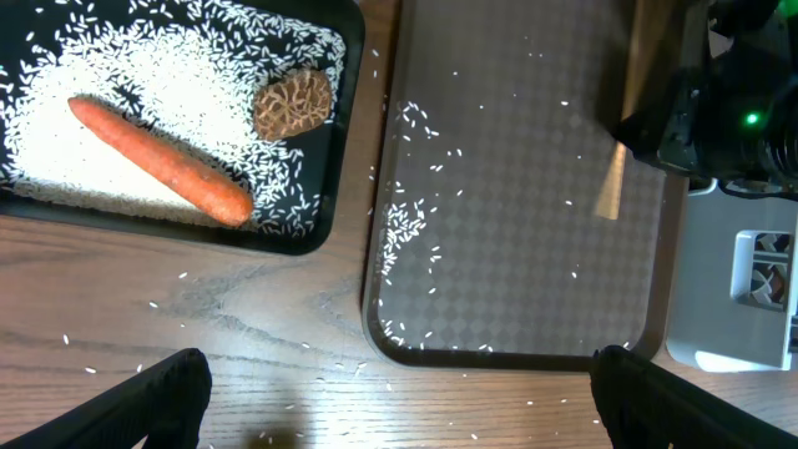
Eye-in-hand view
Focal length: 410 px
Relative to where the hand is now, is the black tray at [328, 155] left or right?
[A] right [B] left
B
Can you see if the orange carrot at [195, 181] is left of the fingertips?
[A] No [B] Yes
B
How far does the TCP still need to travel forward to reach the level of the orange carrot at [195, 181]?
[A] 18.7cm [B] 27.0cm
A
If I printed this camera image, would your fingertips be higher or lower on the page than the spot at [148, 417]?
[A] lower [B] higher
B
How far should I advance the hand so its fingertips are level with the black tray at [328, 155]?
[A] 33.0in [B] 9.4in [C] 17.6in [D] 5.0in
B
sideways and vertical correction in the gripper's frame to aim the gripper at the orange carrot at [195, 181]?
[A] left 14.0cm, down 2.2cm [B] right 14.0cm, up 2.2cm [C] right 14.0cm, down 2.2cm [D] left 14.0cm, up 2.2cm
A
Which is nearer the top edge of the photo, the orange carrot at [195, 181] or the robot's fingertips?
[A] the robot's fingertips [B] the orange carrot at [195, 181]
B
